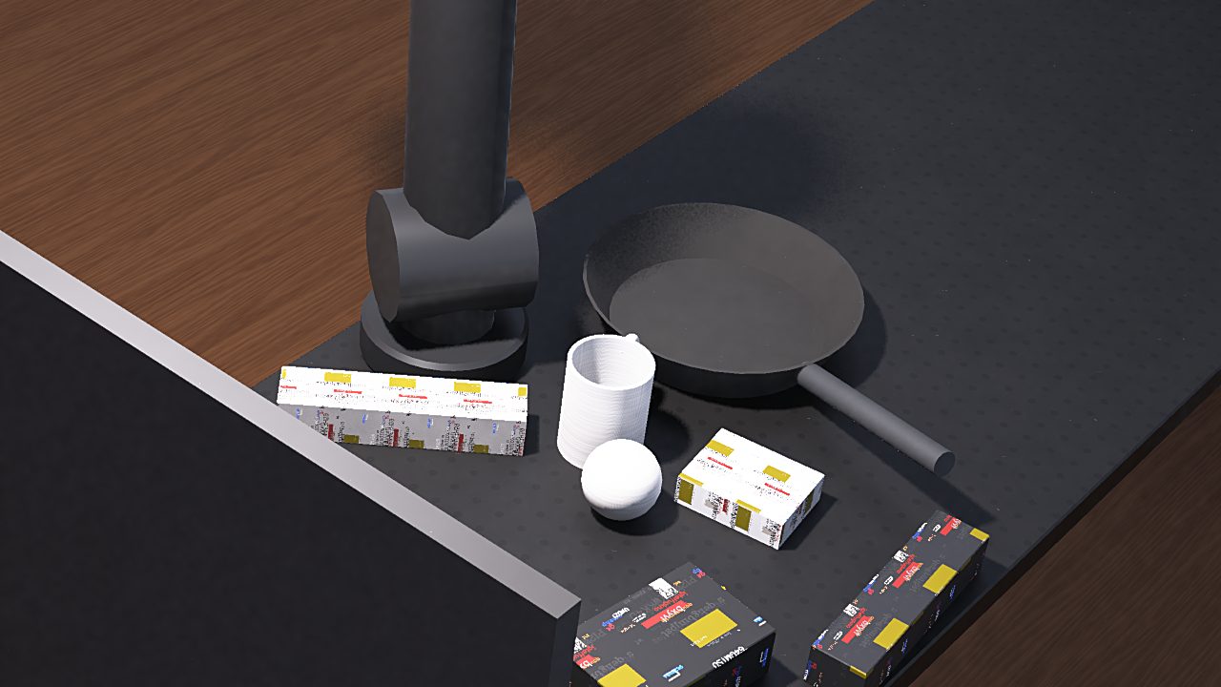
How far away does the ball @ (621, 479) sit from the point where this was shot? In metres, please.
1.90
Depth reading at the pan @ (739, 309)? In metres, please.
2.17
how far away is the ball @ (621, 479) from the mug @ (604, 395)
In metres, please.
0.07
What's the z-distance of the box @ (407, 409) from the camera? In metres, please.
1.96
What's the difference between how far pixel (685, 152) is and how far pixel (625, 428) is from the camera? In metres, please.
0.40
